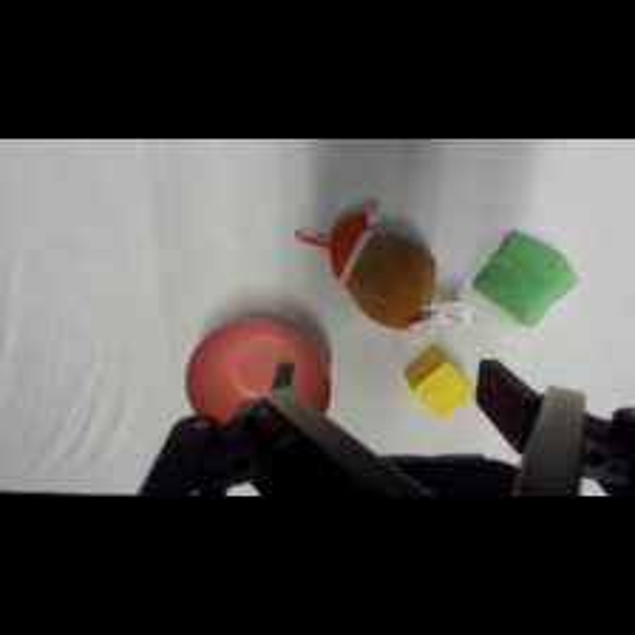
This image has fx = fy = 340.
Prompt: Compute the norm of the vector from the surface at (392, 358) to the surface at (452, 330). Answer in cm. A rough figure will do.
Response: The distance is about 8 cm.

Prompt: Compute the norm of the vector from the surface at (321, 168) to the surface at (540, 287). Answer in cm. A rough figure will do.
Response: The distance is about 27 cm.

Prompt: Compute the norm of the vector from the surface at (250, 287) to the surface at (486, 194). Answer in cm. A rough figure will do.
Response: The distance is about 30 cm.

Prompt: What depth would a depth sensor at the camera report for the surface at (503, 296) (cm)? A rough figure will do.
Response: Around 39 cm.

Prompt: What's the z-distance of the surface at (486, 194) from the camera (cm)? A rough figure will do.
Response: It's about 39 cm away.

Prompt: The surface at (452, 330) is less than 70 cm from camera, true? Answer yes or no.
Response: Yes.

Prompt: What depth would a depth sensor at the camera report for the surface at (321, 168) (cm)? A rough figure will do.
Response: Approximately 39 cm.

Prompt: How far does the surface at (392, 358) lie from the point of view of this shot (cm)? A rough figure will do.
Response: It's roughly 46 cm from the lens.

